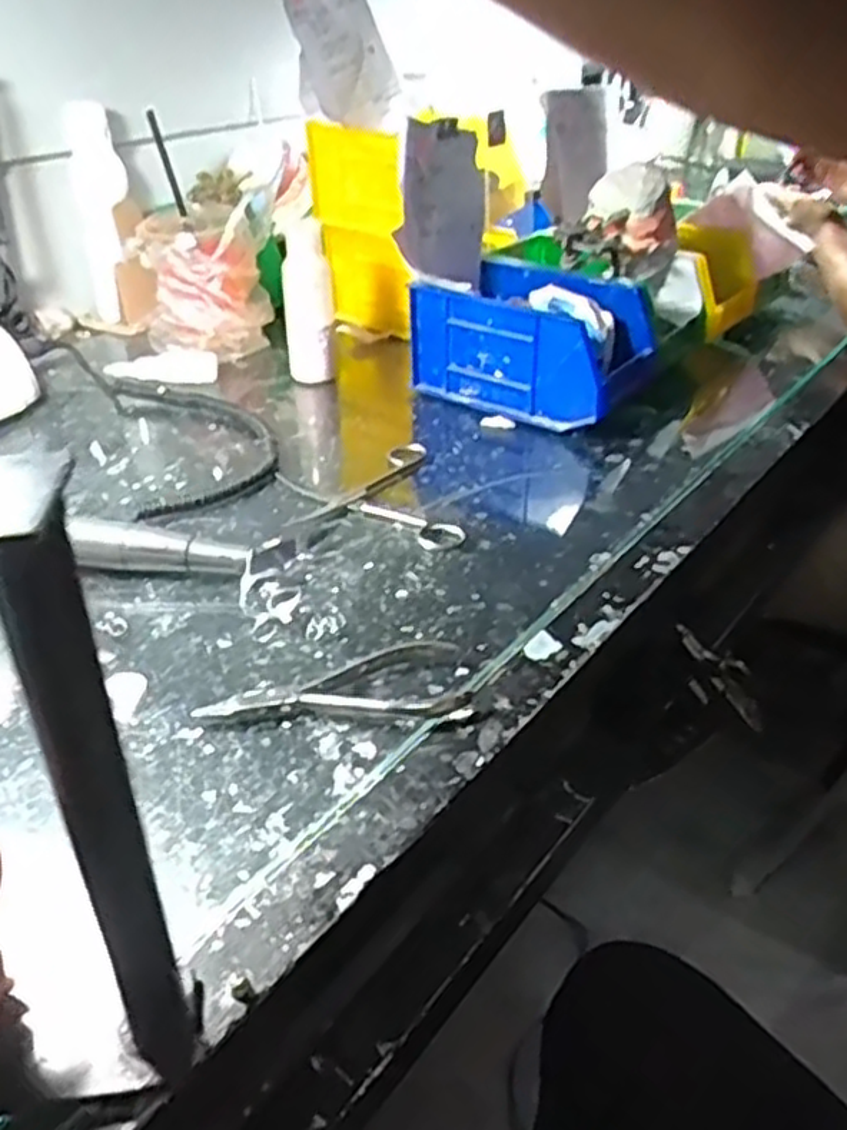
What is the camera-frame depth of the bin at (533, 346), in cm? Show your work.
Opposite edges: (410, 318), (652, 371)
Physical size parallel to the image plane ≈ 19.4 cm
Size in pixels = √((652 - 410)² + (371 - 318)²) = 248 px
Focal length ≈ 890 px
Distance from the camera = focal length × physical size / size in pixels = 890 × 19.4 / 248 = 69.6 cm
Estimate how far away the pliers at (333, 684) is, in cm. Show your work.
Opposite edges: (202, 725), (472, 692)
Physical size parallel to the image plane ≈ 13.0 cm
Size in pixels = √((472 - 202)² + (725 - 692)²) = 272 px
Distance from the camera = focal length × physical size / size in pixels = 890 × 13.0 / 272 = 42.5 cm
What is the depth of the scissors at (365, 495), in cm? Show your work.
Opposite edges: (291, 529), (463, 530)
Physical size parallel to the image plane ≈ 11.1 cm
Size in pixels = √((463 - 291)² + (530 - 529)²) = 172 px
Distance from the camera = focal length × physical size / size in pixels = 890 × 11.1 / 172 = 57.4 cm
